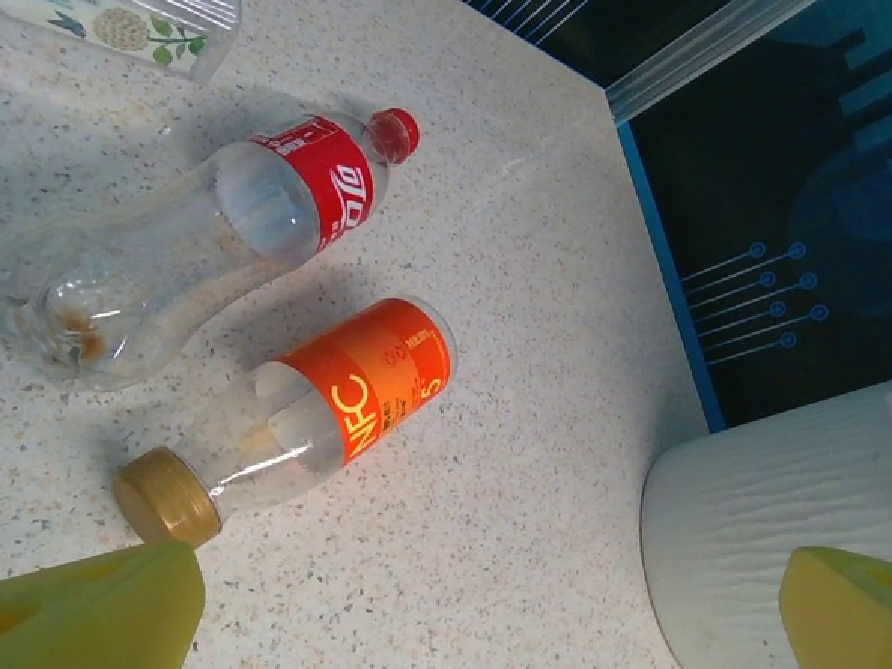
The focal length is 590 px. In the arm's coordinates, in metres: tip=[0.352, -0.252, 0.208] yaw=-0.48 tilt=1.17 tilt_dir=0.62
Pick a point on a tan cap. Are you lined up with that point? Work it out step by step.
Tan cap: at (166, 502)
Spot straight below the gripper: (109, 622)
Error right in the image ≈ -0.005 m, after correcting for the viewing angle (in raw pixels, the point is right of the landing spot)
Error up in the image ≈ 0.036 m
Image right, in the arm's axes = (cos(yaw), sin(yaw)) = (cos(-0.48), sin(-0.48)) = (0.887, -0.462)
Image up, in the arm's axes = (-sin(yaw), cos(yaw)) = (0.462, 0.887)
Move = error right · image right + error up · image up = -0.005 · (0.887, -0.462) + 0.036 · (0.462, 0.887) = (0.012, 0.034) m
New position = tip + move = (0.352, -0.252) + (0.012, 0.034) = (0.364, -0.218) m
Distance to move = √(0.012² + 0.034²) = 0.036 m
Lined up (within 0.02 m)? 0.036 ≥ 0.02, so no
